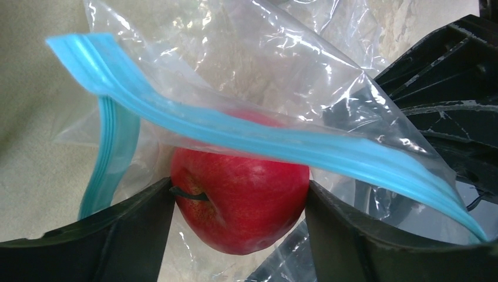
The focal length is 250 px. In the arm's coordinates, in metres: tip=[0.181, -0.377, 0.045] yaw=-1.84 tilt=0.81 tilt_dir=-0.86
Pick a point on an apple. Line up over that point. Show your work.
Apple: pixel (241, 194)
Spot straight below the gripper: (239, 184)
Offset right in the picture ≈ -0.017 m
Offset up in the picture ≈ 0.009 m (measured parallel to the ground, though from here the point appears below the landing spot)
Picture right, in the arm's axes = (cos(yaw), sin(yaw)) = (cos(-1.84), sin(-1.84)) = (-0.266, -0.964)
Picture up, in the arm's axes = (-sin(yaw), cos(yaw)) = (0.964, -0.266)
Move = offset right × picture right + offset up × picture up = -0.017 × (-0.266, -0.964) + 0.009 × (0.964, -0.266) = (0.013, 0.014) m
Target = tip + move = (0.181, -0.377) + (0.013, 0.014) = (0.194, -0.363) m
Distance to move = √(0.013² + 0.014²) = 0.019 m
Lined up before moving (within 0.02 m)? 0.019 < 0.02, so yes
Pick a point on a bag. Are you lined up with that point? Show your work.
Bag: pixel (231, 60)
Spot straight below the gripper: (239, 184)
Offset right in the picture ≈ 0.011 m (measured parallel to the ground, though from here the point appears left of the landing spot)
Offset up in the picture ≈ 0.074 m
Picture right, in the arm's axes = (cos(yaw), sin(yaw)) = (cos(-1.84), sin(-1.84)) = (-0.266, -0.964)
Picture up, in the arm's axes = (-sin(yaw), cos(yaw)) = (0.964, -0.266)
Move = offset right × picture right + offset up × picture up = 0.011 × (-0.266, -0.964) + 0.074 × (0.964, -0.266) = (0.068, -0.030) m
Target = tip + move = (0.181, -0.377) + (0.068, -0.030) = (0.249, -0.407) m
Distance to move = √(0.068² + (-0.030)²) = 0.074 m
Lined up (within 0.02 m)? 0.074 ≥ 0.02, so no
